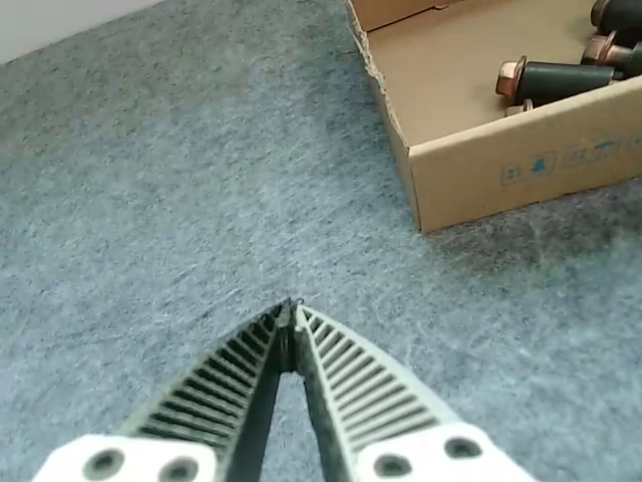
quick check: the spot at pixel (584, 57) or the spot at pixel (635, 354) closer to cam?
The spot at pixel (635, 354)
Which one is closer to the lens, the spot at pixel (398, 67) or the spot at pixel (467, 342), in this image?
The spot at pixel (467, 342)
Calculate the distance from the spot at pixel (398, 67) to the spot at pixel (467, 342). In mm, please.
About 156 millimetres
